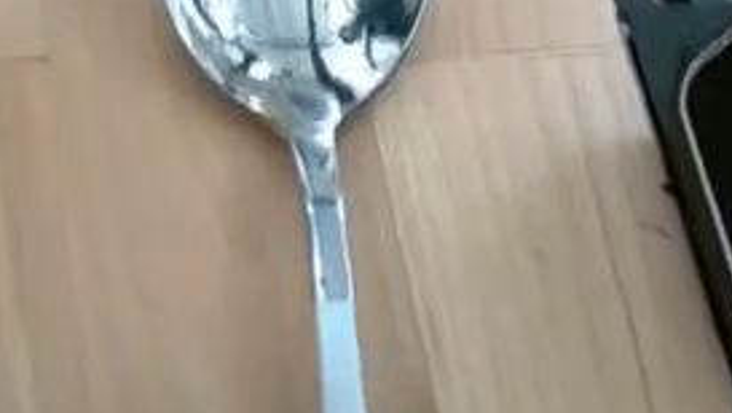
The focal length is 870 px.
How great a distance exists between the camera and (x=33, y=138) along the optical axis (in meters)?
0.117

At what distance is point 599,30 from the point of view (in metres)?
0.149

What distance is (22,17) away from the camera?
0.125 m

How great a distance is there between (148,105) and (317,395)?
48 millimetres

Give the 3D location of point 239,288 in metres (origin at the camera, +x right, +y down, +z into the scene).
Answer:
(-0.017, 0.011, 0.116)

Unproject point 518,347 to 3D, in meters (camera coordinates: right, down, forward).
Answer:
(0.020, 0.019, 0.123)

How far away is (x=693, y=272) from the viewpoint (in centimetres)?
13.5

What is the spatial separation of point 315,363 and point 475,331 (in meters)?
0.023

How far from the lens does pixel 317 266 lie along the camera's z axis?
0.120 m

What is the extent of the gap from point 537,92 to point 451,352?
0.044m

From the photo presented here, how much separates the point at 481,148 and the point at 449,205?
0.035 feet

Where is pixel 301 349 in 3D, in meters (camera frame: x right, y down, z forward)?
(-0.009, 0.019, 0.115)

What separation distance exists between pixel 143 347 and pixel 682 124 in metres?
0.082

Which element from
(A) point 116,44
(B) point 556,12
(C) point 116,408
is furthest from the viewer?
(B) point 556,12

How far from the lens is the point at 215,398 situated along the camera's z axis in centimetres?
10.9

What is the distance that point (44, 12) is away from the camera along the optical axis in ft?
0.413

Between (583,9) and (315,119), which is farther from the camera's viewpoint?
(583,9)

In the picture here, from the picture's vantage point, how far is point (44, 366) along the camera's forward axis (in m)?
0.105

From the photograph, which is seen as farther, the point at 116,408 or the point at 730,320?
the point at 730,320

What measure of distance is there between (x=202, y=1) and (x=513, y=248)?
5.5 centimetres

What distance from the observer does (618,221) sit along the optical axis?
0.135m

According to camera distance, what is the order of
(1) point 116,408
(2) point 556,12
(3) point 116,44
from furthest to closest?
1. (2) point 556,12
2. (3) point 116,44
3. (1) point 116,408

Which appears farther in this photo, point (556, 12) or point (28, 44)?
point (556, 12)
